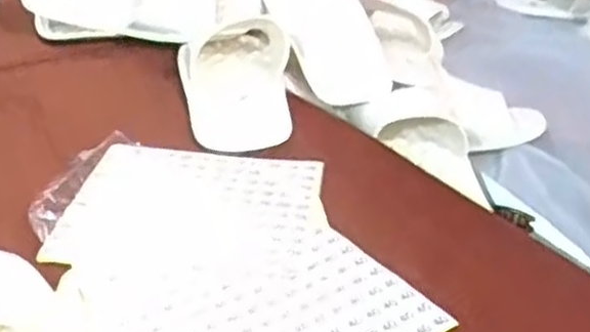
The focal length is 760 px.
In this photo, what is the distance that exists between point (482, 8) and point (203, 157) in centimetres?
86.6

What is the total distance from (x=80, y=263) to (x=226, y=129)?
0.686ft

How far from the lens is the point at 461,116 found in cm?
86.0

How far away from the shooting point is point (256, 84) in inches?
28.33

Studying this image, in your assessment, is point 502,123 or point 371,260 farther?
point 502,123

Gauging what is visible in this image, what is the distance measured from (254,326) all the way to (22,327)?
12.9 centimetres

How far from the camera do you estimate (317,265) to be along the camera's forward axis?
0.488 metres

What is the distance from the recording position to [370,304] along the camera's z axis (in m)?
0.454

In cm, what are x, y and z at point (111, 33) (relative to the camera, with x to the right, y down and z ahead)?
(-18.6, -13.4, 77.8)

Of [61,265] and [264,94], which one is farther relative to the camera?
[264,94]

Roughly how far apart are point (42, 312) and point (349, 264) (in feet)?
0.625

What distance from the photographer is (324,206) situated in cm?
55.2

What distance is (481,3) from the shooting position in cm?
135.1

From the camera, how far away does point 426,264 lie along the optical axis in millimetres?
499

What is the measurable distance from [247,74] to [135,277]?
320 mm

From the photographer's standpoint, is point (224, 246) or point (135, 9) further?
point (135, 9)

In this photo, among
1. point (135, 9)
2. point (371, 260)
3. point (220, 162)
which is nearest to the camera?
point (371, 260)

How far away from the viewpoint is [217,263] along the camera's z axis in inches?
19.05

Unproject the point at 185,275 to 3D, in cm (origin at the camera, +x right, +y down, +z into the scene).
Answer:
(-6.8, 6.8, 46.9)

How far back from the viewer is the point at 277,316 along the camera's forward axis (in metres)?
0.445

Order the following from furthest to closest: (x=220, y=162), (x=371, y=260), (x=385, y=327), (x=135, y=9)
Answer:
(x=135, y=9) > (x=220, y=162) > (x=371, y=260) > (x=385, y=327)

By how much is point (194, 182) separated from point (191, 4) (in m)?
0.277

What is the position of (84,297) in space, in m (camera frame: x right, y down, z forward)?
(-0.123, 0.077, 0.439)
